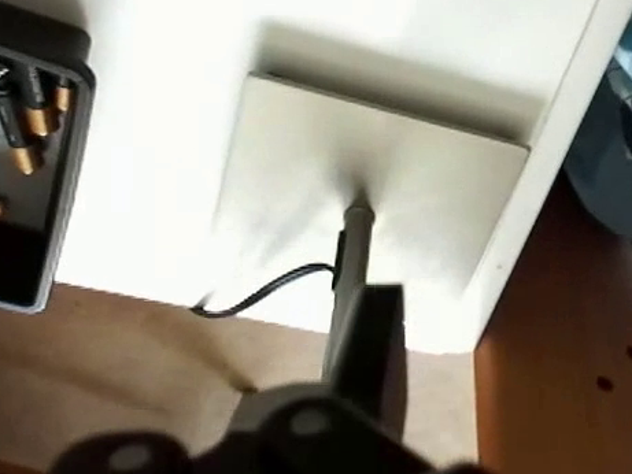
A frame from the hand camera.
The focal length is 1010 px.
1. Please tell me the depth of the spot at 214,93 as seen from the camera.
54.3 cm
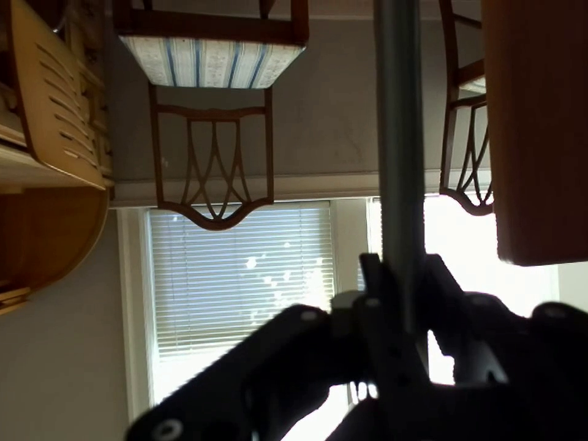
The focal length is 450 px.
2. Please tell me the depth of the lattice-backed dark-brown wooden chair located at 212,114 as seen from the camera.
151.3 cm
